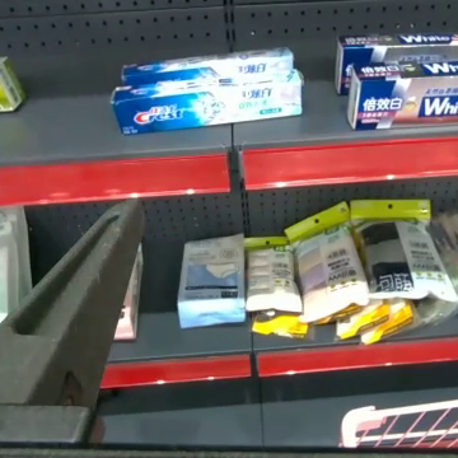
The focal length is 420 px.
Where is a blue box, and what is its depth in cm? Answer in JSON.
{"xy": [169, 106], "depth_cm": 43.6}
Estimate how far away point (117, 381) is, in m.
0.722
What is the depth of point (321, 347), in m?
0.730
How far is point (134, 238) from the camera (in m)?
0.122
